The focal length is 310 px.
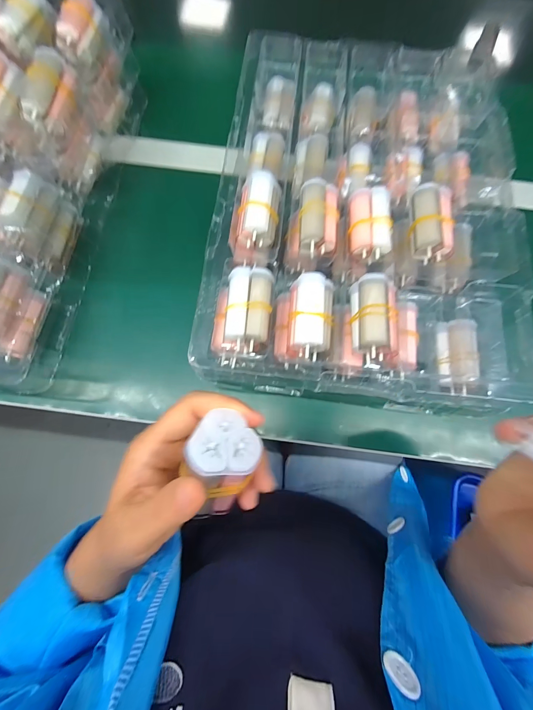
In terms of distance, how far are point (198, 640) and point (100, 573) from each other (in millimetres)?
83

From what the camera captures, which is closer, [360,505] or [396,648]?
[396,648]

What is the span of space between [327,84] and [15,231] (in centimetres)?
37.8

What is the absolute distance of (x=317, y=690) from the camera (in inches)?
6.71

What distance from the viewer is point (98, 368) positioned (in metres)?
0.36

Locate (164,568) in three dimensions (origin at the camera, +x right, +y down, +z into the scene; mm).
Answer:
(-72, 151, 224)

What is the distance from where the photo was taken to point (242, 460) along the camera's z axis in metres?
0.15

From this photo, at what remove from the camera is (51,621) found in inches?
8.01

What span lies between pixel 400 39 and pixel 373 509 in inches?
62.07

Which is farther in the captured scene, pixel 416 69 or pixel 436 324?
pixel 416 69

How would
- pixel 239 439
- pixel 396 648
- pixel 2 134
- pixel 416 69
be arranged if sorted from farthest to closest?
pixel 416 69, pixel 2 134, pixel 396 648, pixel 239 439

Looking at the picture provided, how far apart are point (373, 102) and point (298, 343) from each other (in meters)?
0.33

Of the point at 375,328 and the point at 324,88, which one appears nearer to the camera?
the point at 375,328

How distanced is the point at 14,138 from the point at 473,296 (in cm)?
45.5

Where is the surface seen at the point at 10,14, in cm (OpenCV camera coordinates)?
(-24.2, -32.4, 28.3)

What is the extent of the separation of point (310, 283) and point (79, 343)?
0.26m

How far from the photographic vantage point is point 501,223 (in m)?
0.29

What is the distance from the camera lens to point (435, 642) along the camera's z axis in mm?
178

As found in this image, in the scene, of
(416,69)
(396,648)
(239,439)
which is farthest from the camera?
(416,69)

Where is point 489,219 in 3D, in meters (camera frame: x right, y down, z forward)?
(0.223, -0.136, 0.297)

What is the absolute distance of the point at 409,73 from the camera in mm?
346

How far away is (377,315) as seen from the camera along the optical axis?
240 millimetres

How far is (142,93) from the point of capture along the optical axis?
0.38 m
